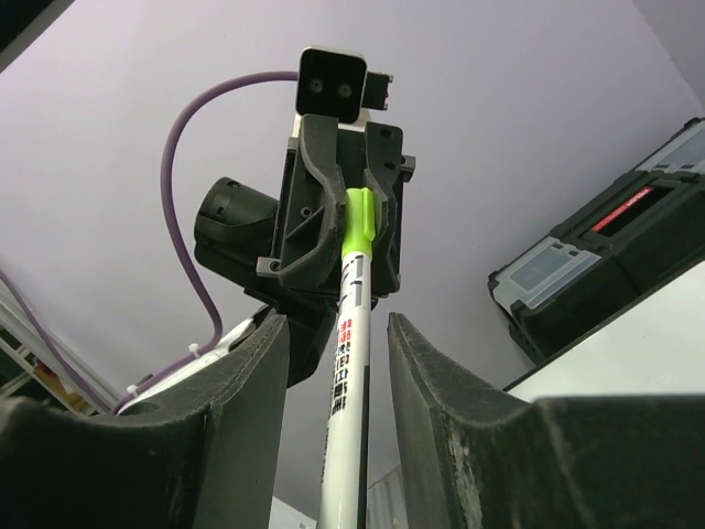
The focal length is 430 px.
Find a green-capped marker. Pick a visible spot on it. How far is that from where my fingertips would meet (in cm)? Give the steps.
Where the fingertips would meet: at (337, 324), depth ≈ 14.9 cm
Green-capped marker: at (358, 237), depth ≈ 15.5 cm
Ahead = object depth - fingertip depth = 15.5 - 14.9 = 0.6 cm
Right of the fingertips ≈ 0.7 cm
Down from the fingertips ≈ -3.0 cm
Distance = sqrt(ahead^2 + right^2 + down^2) = sqrt(0.6^2 + 0.7^2 + (-3.0)^2) = 3.1 cm
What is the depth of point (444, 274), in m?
0.710
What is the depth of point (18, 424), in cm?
3.3
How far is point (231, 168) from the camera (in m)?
0.673
